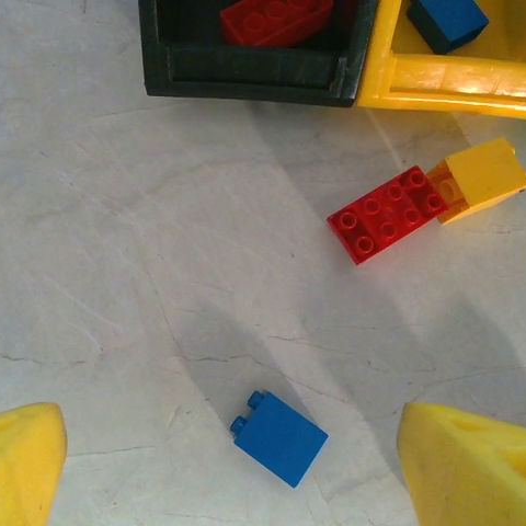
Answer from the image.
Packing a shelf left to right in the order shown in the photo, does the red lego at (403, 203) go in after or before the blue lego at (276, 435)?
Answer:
after
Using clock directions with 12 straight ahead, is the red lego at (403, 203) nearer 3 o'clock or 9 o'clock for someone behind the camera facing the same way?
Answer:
3 o'clock
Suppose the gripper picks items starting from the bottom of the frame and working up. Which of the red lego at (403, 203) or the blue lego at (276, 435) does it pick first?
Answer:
the blue lego
